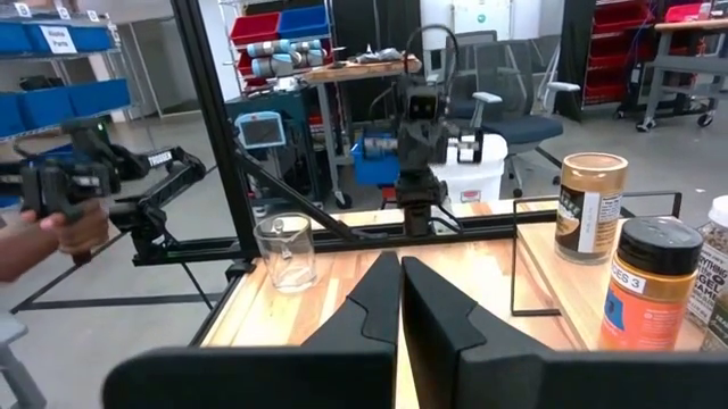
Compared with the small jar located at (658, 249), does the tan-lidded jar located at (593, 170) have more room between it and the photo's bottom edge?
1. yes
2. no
1.
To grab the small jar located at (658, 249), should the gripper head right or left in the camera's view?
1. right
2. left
1.
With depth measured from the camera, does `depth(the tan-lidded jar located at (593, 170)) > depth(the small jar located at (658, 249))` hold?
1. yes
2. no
1.
